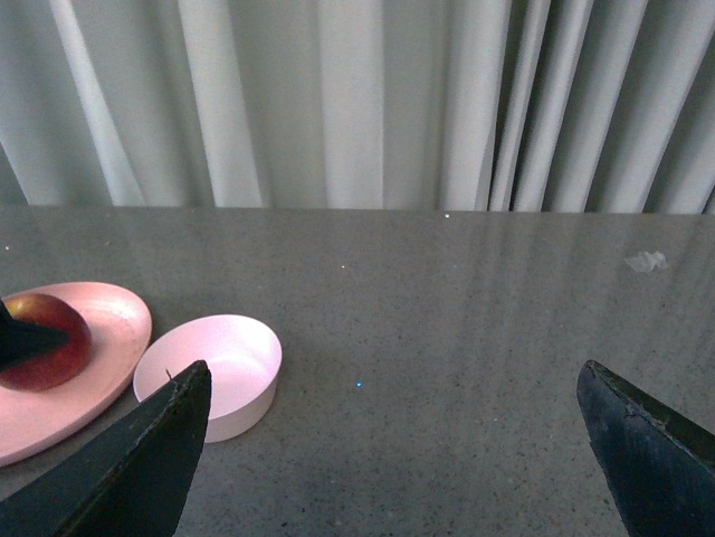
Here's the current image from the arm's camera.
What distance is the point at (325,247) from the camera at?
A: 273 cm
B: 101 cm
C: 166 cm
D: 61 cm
D: 61 cm
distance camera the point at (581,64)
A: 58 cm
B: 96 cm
A: 58 cm
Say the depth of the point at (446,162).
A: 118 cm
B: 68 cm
B: 68 cm
